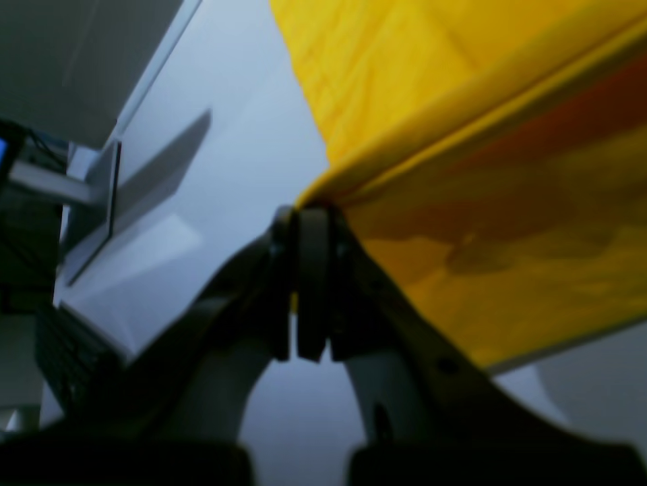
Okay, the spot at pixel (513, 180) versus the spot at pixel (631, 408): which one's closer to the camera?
spot at pixel (631, 408)

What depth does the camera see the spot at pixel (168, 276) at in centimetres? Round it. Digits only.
44

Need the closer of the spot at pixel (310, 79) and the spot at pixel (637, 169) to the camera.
spot at pixel (637, 169)

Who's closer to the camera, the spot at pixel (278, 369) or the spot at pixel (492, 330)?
spot at pixel (492, 330)

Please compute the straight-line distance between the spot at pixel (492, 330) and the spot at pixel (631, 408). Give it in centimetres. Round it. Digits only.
5

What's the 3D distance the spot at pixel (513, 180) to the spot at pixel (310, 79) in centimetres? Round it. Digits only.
20

